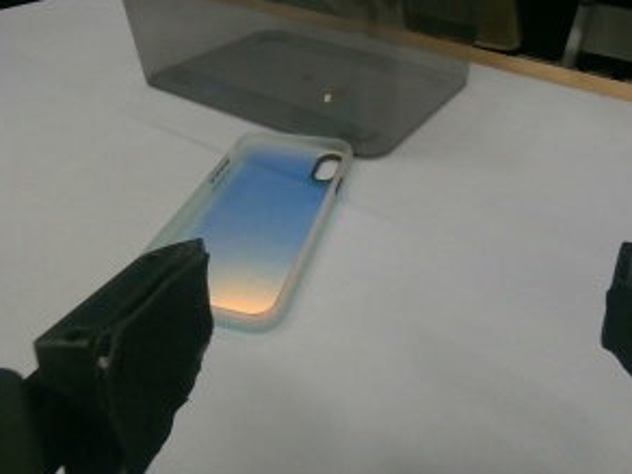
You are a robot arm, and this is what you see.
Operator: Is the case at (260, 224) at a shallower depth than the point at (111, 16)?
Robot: Yep.
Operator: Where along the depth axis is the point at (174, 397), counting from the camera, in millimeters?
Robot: 78 mm.
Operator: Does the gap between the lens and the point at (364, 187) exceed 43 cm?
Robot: Nope.
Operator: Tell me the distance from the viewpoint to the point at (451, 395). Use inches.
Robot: 6.9 in.
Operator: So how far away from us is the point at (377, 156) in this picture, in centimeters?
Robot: 30.0 cm.
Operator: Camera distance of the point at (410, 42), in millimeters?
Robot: 271 mm.
